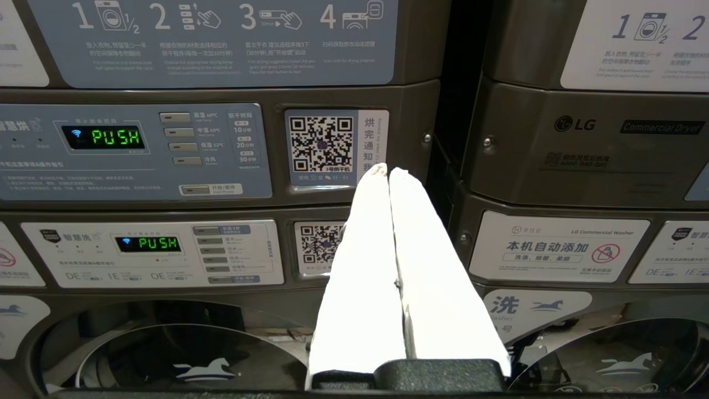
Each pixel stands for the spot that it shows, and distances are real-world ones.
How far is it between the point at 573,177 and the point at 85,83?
0.476 m

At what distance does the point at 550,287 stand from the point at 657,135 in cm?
22.4

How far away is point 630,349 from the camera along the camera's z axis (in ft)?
1.969

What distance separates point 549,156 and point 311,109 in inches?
9.67

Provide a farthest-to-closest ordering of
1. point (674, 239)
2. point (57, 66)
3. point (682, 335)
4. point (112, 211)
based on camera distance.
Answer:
point (682, 335)
point (674, 239)
point (112, 211)
point (57, 66)

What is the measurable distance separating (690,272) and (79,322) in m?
0.847

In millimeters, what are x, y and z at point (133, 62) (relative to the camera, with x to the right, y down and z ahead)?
(-184, -116, 300)

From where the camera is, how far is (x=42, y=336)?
0.546 m

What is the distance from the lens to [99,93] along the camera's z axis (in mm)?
314

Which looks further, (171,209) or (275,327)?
(275,327)

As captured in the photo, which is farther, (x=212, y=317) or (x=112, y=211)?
(x=212, y=317)

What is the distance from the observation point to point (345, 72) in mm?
319

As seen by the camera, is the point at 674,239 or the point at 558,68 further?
the point at 674,239

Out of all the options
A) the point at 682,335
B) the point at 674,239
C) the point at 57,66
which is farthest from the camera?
the point at 682,335

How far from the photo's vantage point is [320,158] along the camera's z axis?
1.206ft

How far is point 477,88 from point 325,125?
164 mm

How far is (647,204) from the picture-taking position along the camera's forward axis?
1.321 ft

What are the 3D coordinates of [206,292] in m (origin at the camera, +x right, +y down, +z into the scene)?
(-0.191, 0.117, 0.466)

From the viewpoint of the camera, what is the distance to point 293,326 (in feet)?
1.750

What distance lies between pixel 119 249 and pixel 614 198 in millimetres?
564

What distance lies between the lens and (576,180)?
1.270ft

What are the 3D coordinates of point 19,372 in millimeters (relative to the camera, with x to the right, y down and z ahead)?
(-563, 286, 605)

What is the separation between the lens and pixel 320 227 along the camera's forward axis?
420 mm
